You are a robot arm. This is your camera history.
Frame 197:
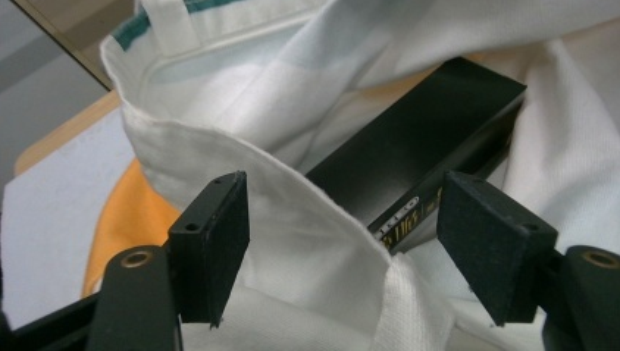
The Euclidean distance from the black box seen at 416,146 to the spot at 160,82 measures 16 centimeters.
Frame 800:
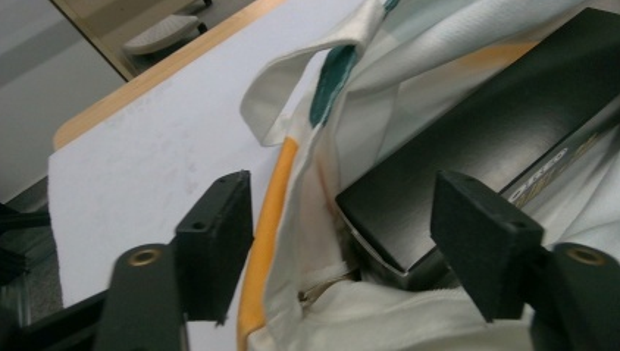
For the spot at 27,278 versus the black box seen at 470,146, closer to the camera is the black box seen at 470,146.
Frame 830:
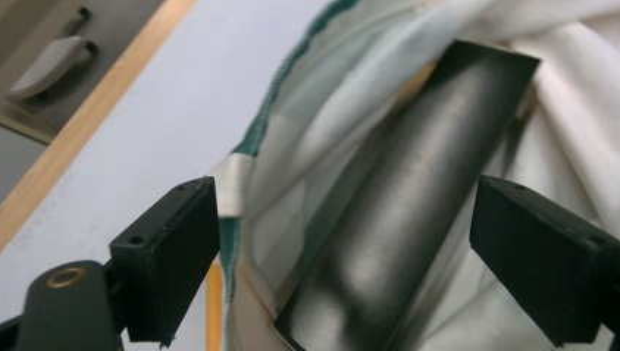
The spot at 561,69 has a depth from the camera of 17 centimeters.
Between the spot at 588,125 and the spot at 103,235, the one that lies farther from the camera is the spot at 103,235.
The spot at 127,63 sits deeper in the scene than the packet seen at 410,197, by 25 centimeters.
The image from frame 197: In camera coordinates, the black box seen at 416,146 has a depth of 17 centimeters.
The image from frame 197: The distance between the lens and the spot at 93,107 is 45 centimeters.
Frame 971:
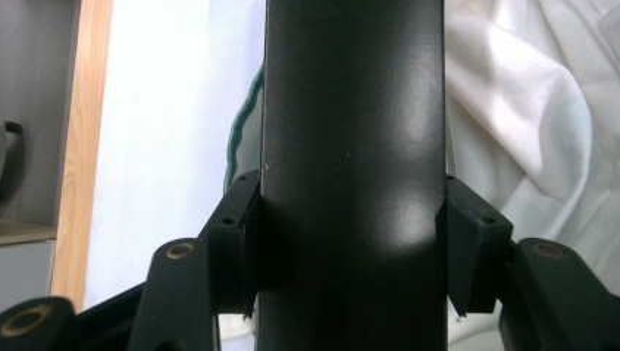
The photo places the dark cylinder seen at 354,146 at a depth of 9 centimeters.
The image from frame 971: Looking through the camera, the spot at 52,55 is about 137 centimeters away.
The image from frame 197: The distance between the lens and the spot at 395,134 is 18 centimeters.
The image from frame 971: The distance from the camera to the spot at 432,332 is 8 centimeters.
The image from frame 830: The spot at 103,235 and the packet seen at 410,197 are 27 centimeters apart.
